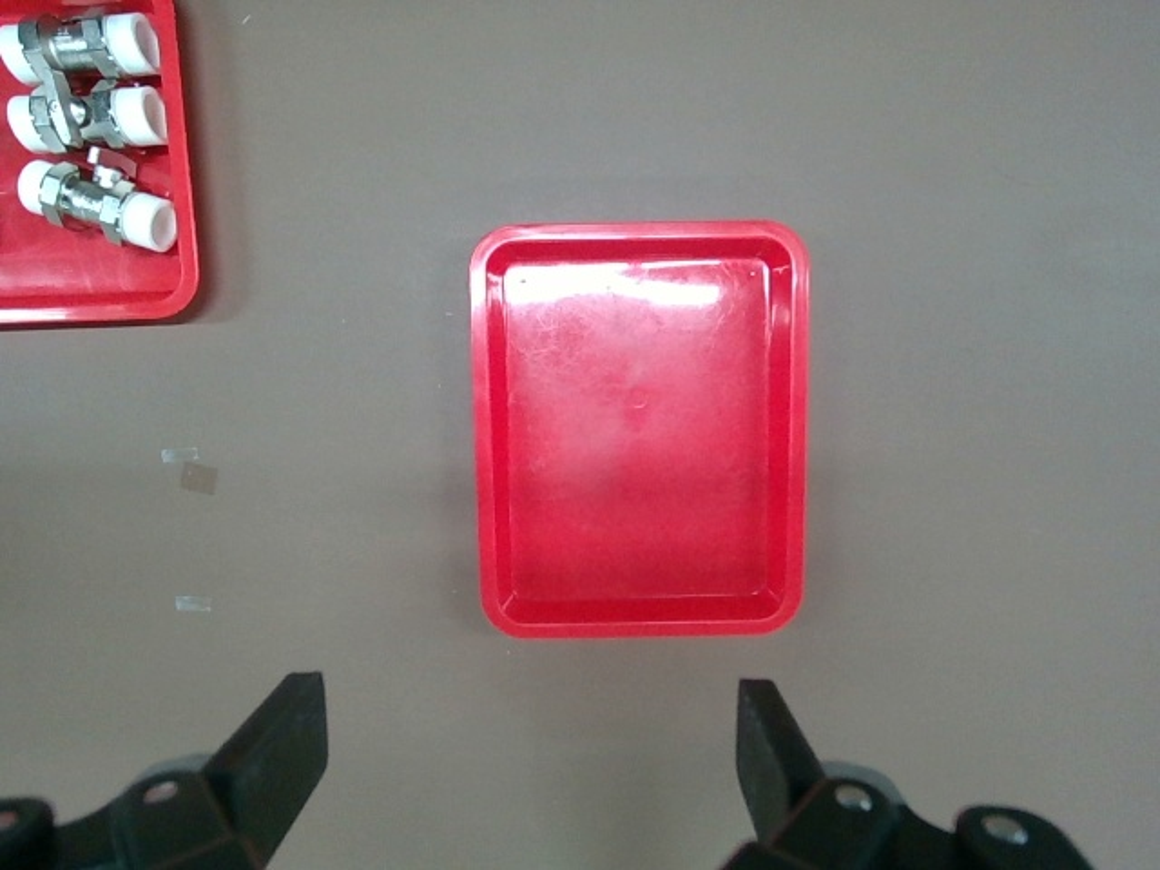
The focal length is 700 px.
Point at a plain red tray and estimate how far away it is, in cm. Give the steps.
Position in the image: (638, 348)
Edges: (637, 223), (647, 633)
Size in pixels = √((647 - 637)² + (633 - 223)²) = 410 px
Actual size ≈ 32.8 cm
Distance from the camera = focal length · actual size / size in pixels = 700 · 32.8 / 410 = 56.0 cm
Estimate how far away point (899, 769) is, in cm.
62.1
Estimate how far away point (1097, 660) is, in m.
0.61
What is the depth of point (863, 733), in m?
0.62
